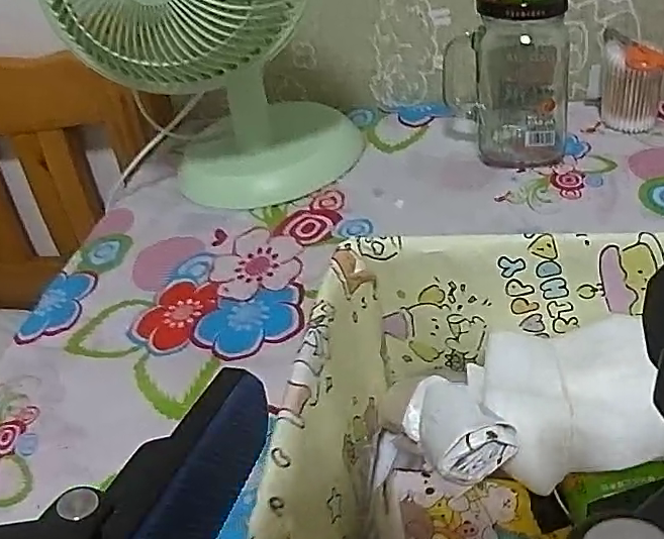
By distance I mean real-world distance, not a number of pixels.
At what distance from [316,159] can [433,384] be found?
0.996 feet

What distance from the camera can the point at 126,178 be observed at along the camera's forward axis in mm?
624

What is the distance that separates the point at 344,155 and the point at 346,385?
1.039 ft

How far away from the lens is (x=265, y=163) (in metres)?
0.52

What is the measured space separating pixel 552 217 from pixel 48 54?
587 millimetres

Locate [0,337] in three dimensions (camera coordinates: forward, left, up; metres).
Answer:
(0.559, 0.337, -0.074)

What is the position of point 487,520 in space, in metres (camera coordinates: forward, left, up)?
(0.211, -0.052, -0.093)

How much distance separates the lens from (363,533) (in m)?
0.24

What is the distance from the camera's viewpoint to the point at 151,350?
0.39m

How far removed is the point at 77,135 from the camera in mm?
704

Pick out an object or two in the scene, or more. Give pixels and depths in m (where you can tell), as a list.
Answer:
- cotton swab jar (634, 94): 0.484 m
- glass jar mug (523, 84)
- white fluffy cloth (578, 387): 0.227 m
- rolled white sock (457, 422): 0.215 m
- yellow cartoon-print fabric basket (548, 271): 0.255 m

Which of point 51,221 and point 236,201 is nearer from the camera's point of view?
point 236,201

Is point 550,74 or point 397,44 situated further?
point 397,44

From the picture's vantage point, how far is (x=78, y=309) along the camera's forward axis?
1.429ft

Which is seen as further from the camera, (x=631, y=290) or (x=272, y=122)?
(x=272, y=122)

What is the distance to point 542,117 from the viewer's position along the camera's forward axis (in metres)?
0.45

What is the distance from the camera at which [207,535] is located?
0.314ft

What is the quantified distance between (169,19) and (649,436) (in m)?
0.36
